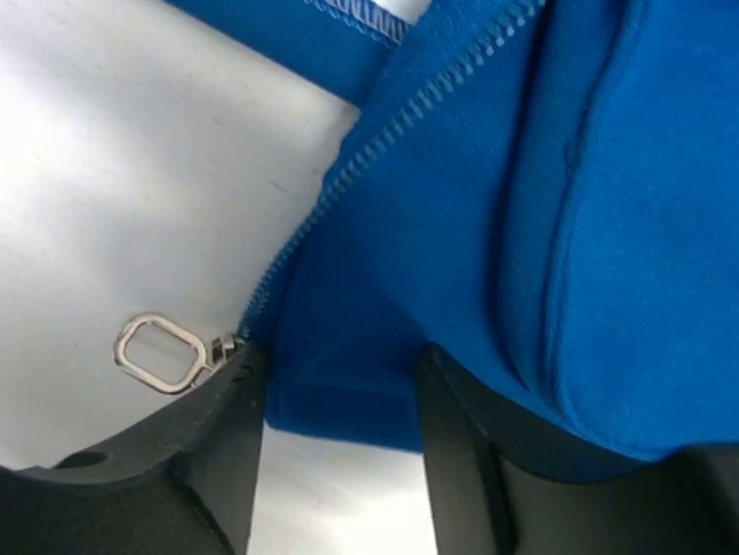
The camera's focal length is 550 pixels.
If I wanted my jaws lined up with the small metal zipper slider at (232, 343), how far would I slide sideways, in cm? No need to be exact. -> My estimate is 3 cm left.
